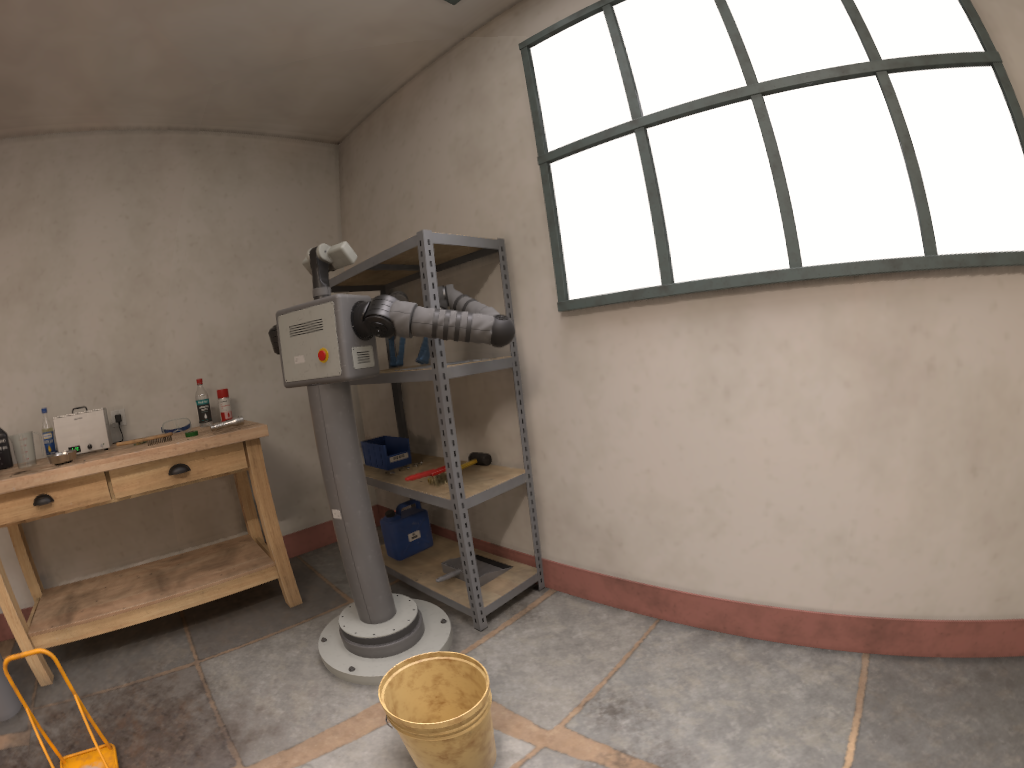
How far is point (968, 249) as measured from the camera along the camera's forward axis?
654mm

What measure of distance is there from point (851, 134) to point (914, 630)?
1468 mm

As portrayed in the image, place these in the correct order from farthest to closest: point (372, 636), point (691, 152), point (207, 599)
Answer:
point (207, 599)
point (372, 636)
point (691, 152)

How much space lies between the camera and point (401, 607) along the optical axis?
1523 mm

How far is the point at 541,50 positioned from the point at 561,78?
19.3 centimetres

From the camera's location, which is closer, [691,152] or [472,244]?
[691,152]

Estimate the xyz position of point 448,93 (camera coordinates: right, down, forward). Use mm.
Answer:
(-305, -1395, 1795)

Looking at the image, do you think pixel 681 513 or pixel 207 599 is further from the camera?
pixel 207 599

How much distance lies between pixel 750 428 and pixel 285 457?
2345 millimetres

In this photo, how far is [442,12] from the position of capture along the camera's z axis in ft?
4.75

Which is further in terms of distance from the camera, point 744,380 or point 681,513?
point 681,513

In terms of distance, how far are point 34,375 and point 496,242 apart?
2361mm

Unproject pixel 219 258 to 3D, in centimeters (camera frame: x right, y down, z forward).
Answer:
(-163.2, -70.0, 202.8)

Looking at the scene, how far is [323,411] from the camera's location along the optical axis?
1335mm

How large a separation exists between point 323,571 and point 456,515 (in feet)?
3.86

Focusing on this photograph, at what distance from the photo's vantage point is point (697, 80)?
1.07 meters

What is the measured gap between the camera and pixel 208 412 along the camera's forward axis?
187.1cm

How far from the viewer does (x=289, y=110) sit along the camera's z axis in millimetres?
1972

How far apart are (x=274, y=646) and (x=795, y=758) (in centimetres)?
185.7

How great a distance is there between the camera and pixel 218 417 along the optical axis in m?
2.03

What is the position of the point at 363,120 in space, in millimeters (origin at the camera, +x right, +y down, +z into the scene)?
(-922, -1637, 2307)

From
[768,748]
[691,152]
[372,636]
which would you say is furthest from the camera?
[372,636]

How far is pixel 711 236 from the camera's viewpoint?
3.813 ft
